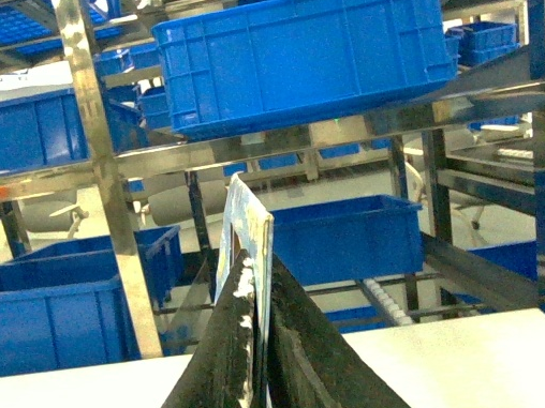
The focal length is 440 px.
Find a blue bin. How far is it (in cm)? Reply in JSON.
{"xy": [265, 46], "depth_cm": 59.7}
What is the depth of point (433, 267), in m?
1.07
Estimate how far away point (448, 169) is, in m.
1.17
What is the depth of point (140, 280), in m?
0.69
